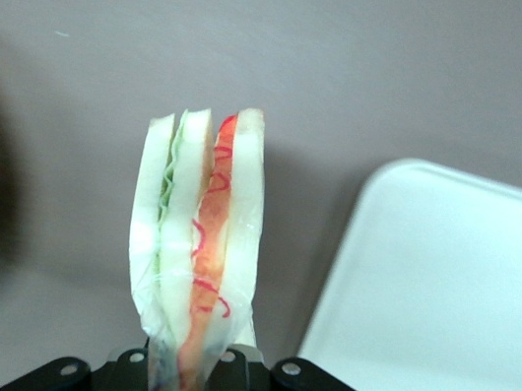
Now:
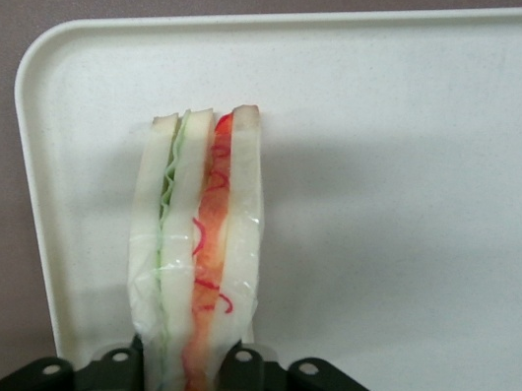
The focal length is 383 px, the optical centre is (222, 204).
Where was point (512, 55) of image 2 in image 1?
out of view
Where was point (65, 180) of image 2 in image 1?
[359, 240]
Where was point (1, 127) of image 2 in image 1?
[335, 195]
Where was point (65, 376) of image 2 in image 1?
on the gripper
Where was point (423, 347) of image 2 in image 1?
out of view
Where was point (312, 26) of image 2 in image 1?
out of view
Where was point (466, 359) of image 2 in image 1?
out of view
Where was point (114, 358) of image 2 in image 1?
on the gripper
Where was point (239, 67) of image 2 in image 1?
[502, 213]
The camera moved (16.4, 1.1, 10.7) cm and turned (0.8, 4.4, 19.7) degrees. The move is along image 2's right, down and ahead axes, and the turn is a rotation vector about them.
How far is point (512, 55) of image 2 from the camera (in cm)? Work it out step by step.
Same point in image 1: out of view, so can't triangulate
Depth by eye ~ 18.7 cm
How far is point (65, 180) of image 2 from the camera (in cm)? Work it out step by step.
Same point in image 1: (359, 240)
Lens distortion: small
Without the rotation = (359, 240) rotated by (-0.8, -4.4, -19.7) degrees = (332, 202)
Disparity in x = 332 - 65 = 267 px
Pixels from centre = 332 - 222 = 110 px
Depth = (focal length * move right - pixels from centre * move ahead) / disparity = (383 * 16.4 - 110 * 10.7) / 267 = (6281.2 - 1177) / 267 = 5104.2 / 267 = 19.1 cm
